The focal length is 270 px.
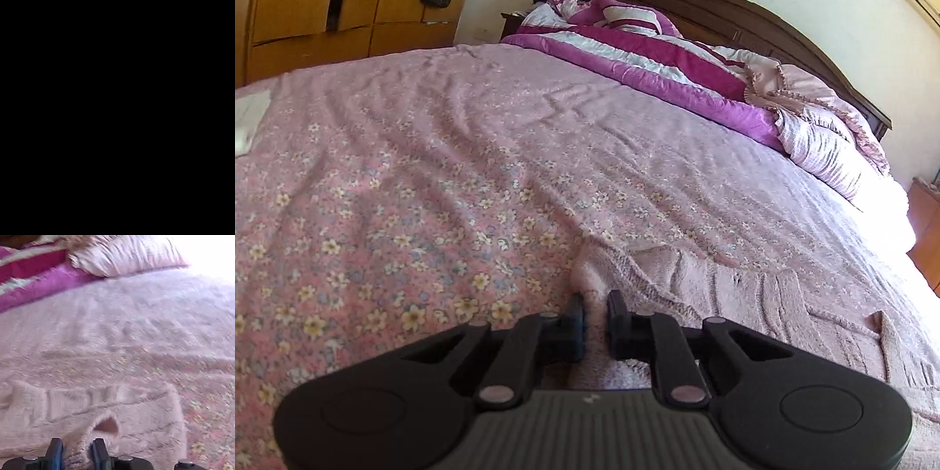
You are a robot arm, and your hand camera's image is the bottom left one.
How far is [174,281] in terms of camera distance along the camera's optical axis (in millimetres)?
887

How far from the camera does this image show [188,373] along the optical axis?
0.319 metres

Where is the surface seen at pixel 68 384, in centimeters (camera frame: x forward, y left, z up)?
(33.9, 6.1, -3.9)

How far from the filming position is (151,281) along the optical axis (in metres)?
0.942

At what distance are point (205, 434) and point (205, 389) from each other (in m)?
0.071

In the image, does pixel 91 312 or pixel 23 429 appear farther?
pixel 91 312

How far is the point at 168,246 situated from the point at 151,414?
3.364 ft

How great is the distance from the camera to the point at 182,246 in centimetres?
112.2

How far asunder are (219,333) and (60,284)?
814mm

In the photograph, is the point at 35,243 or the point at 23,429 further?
the point at 35,243

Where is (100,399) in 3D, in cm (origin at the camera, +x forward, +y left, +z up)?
(28.4, 1.7, -4.9)

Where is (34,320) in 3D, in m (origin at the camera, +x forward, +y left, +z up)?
(0.779, 0.241, 0.097)

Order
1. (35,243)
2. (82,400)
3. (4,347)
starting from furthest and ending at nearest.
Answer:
(35,243), (4,347), (82,400)

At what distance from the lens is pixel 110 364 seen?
37.2 cm

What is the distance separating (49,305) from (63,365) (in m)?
0.573

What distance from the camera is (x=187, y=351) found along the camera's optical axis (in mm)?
373

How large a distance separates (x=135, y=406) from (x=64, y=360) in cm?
18.1

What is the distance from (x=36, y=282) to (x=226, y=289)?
2.458 feet

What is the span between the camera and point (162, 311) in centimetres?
59.4

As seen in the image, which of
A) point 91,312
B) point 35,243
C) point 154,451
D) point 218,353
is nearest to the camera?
point 154,451

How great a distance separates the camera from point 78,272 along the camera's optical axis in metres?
1.103

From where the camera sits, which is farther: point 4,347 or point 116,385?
point 4,347

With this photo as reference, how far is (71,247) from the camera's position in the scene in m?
1.394
